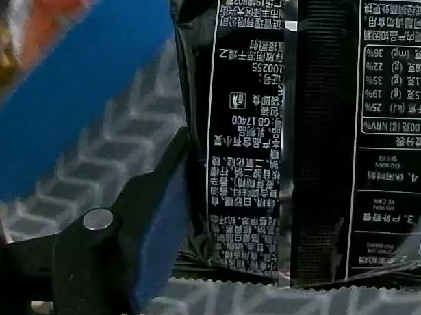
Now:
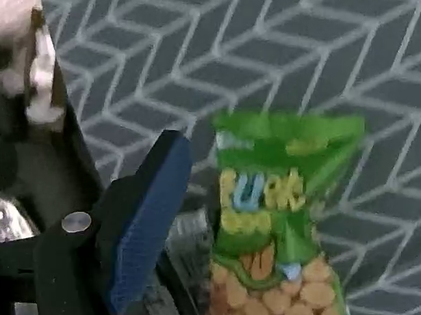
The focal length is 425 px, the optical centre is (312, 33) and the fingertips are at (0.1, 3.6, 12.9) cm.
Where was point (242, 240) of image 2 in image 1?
out of view
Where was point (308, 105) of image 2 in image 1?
out of view
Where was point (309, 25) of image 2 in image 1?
[276, 305]
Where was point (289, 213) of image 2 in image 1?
out of view
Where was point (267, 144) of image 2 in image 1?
out of view
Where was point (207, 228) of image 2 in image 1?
out of view
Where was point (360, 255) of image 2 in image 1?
out of view
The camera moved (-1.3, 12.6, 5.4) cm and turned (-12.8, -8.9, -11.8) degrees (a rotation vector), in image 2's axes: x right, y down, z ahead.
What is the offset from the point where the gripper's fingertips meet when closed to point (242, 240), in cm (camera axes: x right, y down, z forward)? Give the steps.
Same point in image 1: out of view, so can't triangulate
Depth ≈ 17.0 cm
Right of the camera ≈ -3.1 cm
Down from the camera ≈ 9.2 cm
From the fingertips = (right, down, depth) - fingertips = (-3.1, 9.2, 17.0) - (0.1, 3.6, 12.9) = (-3.2, 5.6, 4.1) cm
Between the fingers? no
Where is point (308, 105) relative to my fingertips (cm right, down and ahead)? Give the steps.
Same point in image 1: out of view, so can't triangulate
Depth ≈ 22.3 cm
Right of the camera = (x - centre x) × depth / focal length = (308 - 312) × 22.3 / 425 = -0.2 cm
Down from the camera = (y - centre y) × depth / focal length = (105 - 33) × 22.3 / 425 = 3.8 cm
From the fingertips = (right, down, depth) - fingertips = (-0.2, 3.8, 22.3) - (0.1, 3.6, 12.9) = (-0.3, 0.2, 9.4) cm
Between the fingers? no
